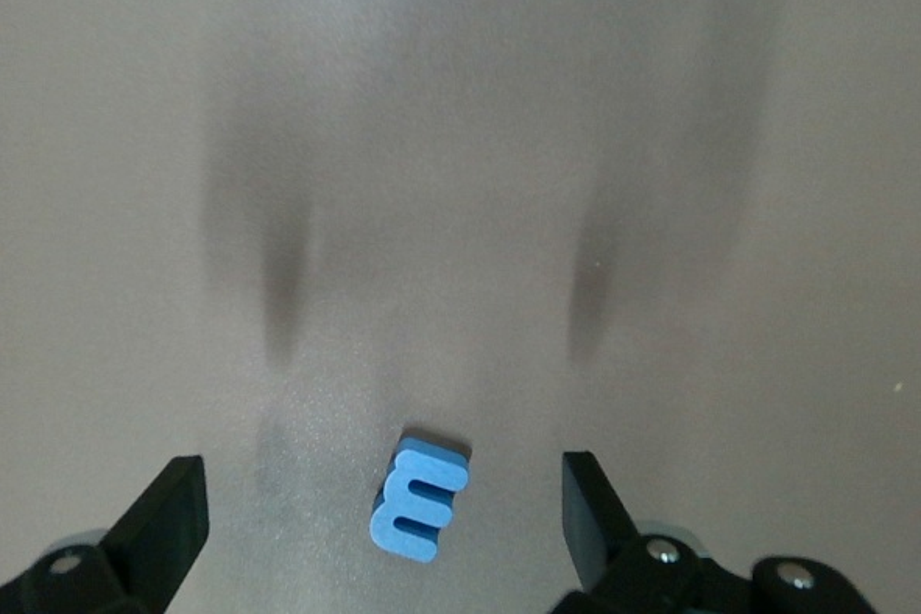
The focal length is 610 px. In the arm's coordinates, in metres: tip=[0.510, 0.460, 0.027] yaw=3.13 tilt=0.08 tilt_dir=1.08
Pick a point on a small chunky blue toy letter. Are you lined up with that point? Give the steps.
Small chunky blue toy letter: pixel (413, 505)
Going straight down, the gripper lands at: (395, 408)
Offset right in the picture ≈ 0.006 m
Offset up in the picture ≈ -0.028 m
Picture right, in the arm's axes = (cos(yaw), sin(yaw)) = (cos(3.13), sin(3.13)) = (-1.000, 0.012)
Picture up, in the arm's axes = (-sin(yaw), cos(yaw)) = (-0.012, -1.000)
Move = offset right × picture right + offset up × picture up = 0.006 × (-1.000, 0.012) + (-0.028) × (-0.012, -1.000) = (-0.006, 0.028) m
Goal = tip + move = (0.510, 0.460) + (-0.006, 0.028) = (0.504, 0.488) m
Distance to move = √((-0.006)² + 0.028²) = 0.029 m
Lined up (within 0.02 m)? 0.029 ≥ 0.02, so no
